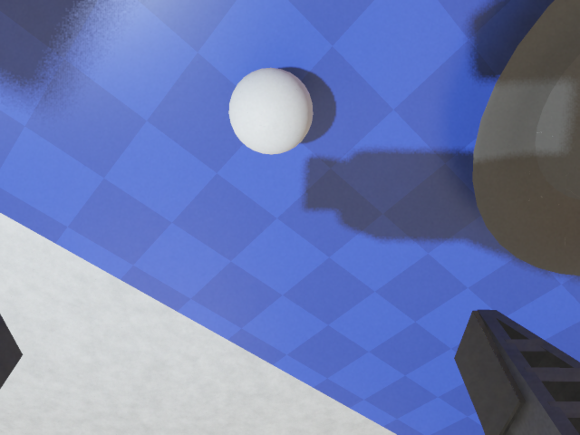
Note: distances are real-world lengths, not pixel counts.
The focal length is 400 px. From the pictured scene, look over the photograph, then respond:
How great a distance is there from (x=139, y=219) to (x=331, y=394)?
226 mm

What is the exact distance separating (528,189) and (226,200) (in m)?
0.18

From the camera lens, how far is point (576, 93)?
0.20 meters

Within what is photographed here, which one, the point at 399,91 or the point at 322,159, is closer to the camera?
the point at 399,91

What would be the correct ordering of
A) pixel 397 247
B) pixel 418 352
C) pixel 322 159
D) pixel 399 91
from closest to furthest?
pixel 399 91 → pixel 322 159 → pixel 397 247 → pixel 418 352

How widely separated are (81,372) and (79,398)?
0.18 meters

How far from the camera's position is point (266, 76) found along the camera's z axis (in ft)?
0.57

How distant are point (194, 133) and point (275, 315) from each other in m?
0.15

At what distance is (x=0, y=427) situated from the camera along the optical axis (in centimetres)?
169.3

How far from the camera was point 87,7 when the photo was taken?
0.18 meters

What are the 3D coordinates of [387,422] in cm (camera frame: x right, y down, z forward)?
(9.2, 19.4, 37.5)

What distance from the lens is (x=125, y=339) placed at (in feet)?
4.58

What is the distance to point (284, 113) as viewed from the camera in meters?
0.17

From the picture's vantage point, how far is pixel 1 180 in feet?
0.76

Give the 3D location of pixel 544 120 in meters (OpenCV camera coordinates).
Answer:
(0.135, -0.051, 0.211)

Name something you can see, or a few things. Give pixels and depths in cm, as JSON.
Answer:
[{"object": "ball", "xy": [271, 111], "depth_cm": 17.1}]

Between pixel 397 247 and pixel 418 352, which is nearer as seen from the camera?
pixel 397 247

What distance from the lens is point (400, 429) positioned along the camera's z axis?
38.1 cm
